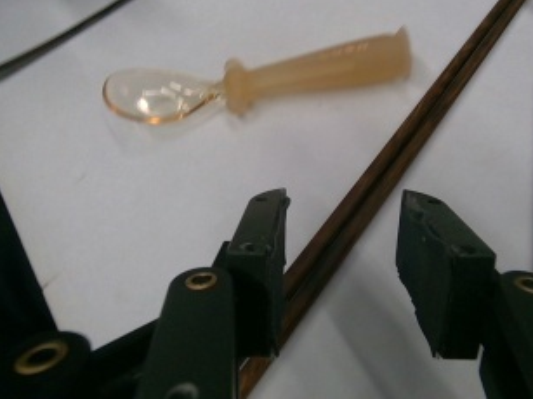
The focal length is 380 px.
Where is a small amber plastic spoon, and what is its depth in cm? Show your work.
Position in the image: (153, 96)
Edge pixels: (107, 103), (411, 57)
Size in pixels = √((411 - 107)² + (103 - 57)²) = 307 px
Actual size ≈ 12.9 cm
Distance = focal length · actual size / size in pixels = 380 · 12.9 / 307 = 16.0 cm
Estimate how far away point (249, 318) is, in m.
0.072
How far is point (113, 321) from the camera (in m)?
0.132
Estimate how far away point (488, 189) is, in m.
0.137
